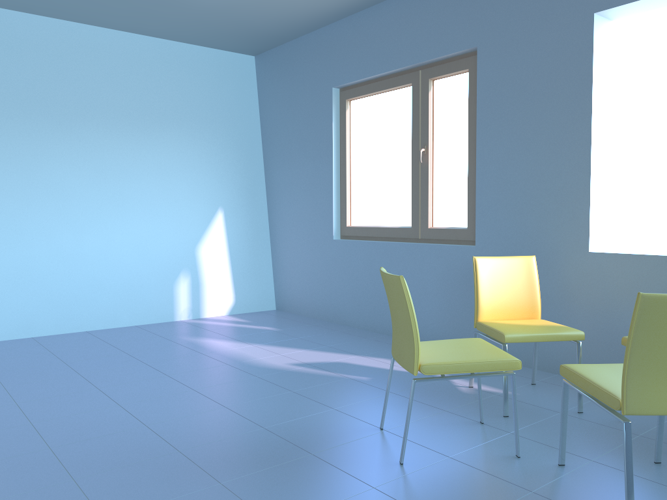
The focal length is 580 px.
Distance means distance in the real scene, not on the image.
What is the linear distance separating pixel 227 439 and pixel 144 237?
2.91 meters

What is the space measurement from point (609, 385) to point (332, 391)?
1.51m

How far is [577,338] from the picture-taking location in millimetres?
2641

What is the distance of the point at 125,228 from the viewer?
4.80m

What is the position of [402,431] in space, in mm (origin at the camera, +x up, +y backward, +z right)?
(-772, -2451, 292)

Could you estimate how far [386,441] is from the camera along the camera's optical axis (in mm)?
2347

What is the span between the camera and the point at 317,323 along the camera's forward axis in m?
4.89

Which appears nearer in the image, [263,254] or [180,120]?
[180,120]

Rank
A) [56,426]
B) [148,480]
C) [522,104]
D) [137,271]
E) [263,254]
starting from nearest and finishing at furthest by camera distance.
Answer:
[148,480] < [56,426] < [522,104] < [137,271] < [263,254]

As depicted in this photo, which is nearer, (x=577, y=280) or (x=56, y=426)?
(x=56, y=426)

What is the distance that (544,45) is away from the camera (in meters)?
3.28

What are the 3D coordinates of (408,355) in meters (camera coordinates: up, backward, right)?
(-0.40, -2.17, 0.28)

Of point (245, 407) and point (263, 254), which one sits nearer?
point (245, 407)

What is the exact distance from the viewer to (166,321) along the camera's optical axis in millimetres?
5008

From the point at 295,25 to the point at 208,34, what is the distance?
0.81 metres

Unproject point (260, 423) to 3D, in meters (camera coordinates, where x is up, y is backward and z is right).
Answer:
(-0.77, -2.56, -0.32)

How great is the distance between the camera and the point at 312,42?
4.99 meters

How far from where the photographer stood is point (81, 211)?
4602 millimetres

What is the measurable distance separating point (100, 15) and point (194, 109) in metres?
1.08

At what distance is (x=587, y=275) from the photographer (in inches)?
124

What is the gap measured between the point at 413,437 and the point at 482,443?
0.90 feet

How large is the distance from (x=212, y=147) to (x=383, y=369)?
115 inches

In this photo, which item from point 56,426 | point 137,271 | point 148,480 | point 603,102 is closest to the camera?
point 148,480
